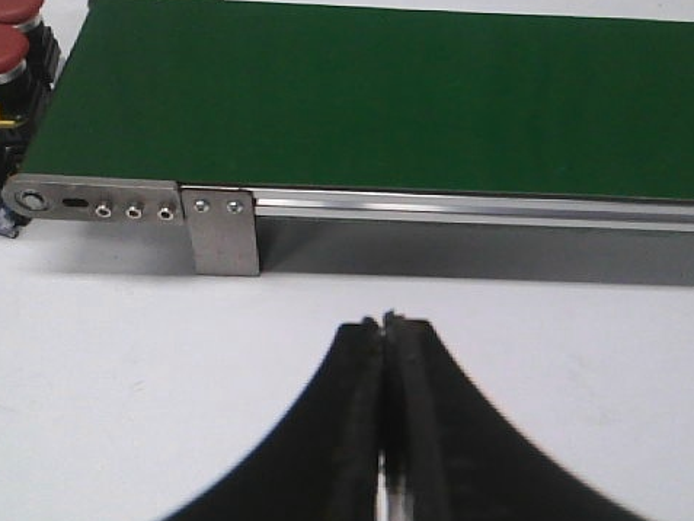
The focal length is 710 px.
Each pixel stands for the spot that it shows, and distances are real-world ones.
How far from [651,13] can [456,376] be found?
1.813 feet

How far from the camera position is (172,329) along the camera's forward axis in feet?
1.228

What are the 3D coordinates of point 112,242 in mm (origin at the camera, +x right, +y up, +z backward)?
(-130, 11, -406)

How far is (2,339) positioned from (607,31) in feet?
1.244

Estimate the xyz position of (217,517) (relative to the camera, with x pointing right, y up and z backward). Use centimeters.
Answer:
(-1.2, -2.3, -6.7)

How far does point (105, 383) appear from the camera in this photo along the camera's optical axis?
1.169 ft

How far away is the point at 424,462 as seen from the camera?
79 millimetres

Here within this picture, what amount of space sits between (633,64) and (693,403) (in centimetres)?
19.2

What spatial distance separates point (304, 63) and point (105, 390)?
20.0cm

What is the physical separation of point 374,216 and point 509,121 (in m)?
0.093

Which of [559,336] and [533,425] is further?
[559,336]

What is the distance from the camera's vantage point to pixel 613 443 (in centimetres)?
34.5

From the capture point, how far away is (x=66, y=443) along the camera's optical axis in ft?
1.111

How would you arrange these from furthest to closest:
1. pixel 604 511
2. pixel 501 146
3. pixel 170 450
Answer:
1. pixel 501 146
2. pixel 170 450
3. pixel 604 511

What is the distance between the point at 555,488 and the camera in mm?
71

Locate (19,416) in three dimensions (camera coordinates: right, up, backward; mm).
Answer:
(-150, -71, -345)

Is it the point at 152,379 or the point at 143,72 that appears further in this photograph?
the point at 143,72

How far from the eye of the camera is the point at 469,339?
0.376 m

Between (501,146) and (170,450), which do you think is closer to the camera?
(170,450)

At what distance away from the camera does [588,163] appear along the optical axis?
0.356 m

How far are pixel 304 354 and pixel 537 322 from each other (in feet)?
0.411

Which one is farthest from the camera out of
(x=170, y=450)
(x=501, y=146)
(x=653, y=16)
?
(x=653, y=16)

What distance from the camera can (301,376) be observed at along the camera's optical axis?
1.186 feet
